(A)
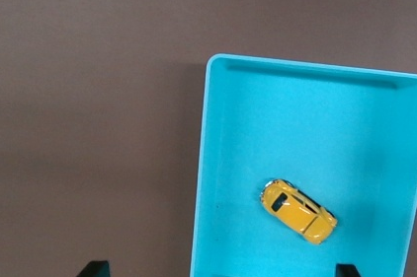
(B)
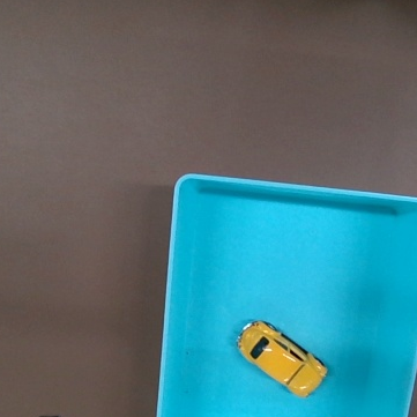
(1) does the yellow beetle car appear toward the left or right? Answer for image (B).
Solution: right
